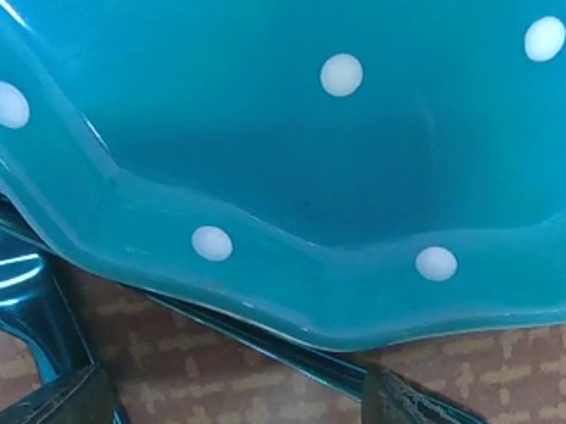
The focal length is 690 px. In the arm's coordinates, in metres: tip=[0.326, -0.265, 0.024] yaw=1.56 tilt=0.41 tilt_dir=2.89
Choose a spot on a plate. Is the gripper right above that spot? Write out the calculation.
Plate: pixel (337, 111)
Spot straight below the gripper: (225, 352)
Error right in the image ≈ 0.019 m
Error up in the image ≈ 0.057 m
Image right, in the arm's axes = (cos(yaw), sin(yaw)) = (cos(1.56), sin(1.56)) = (0.011, 1.000)
Image up, in the arm's axes = (-sin(yaw), cos(yaw)) = (-1.000, 0.011)
Move = error right * image right + error up * image up = 0.019 * (0.011, 1.000) + 0.057 * (-1.000, 0.011) = (-0.057, 0.020) m
New position = tip + move = (0.326, -0.265) + (-0.057, 0.020) = (0.269, -0.245) m
Distance to move = sqrt((-0.057)^2 + 0.020^2) = 0.060 m
Lined up (within 0.02 m)? 0.060 >= 0.02, so no
